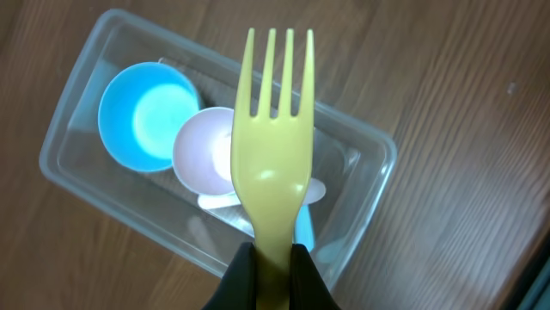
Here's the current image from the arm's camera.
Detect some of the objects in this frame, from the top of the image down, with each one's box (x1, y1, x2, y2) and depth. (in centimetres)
- clear plastic container: [40, 9, 396, 289], 34.0 cm
- blue cup: [98, 62, 200, 172], 35.5 cm
- light purple cup: [173, 107, 235, 195], 23.7 cm

